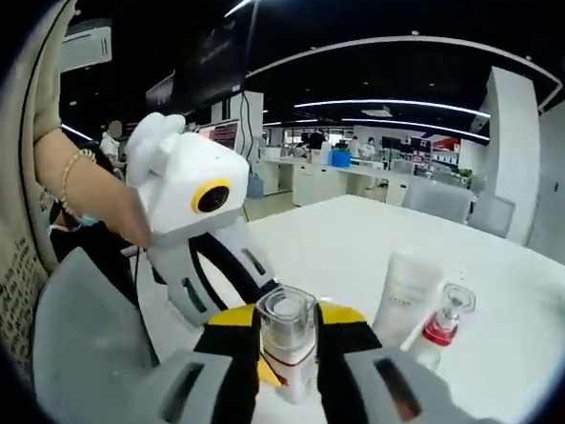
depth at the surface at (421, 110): 375.1 centimeters
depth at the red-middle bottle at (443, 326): 11.7 centimeters
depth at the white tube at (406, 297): 14.8 centimeters
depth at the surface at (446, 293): 12.5 centimeters
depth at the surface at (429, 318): 13.4 centimeters
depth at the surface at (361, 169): 287.8 centimeters
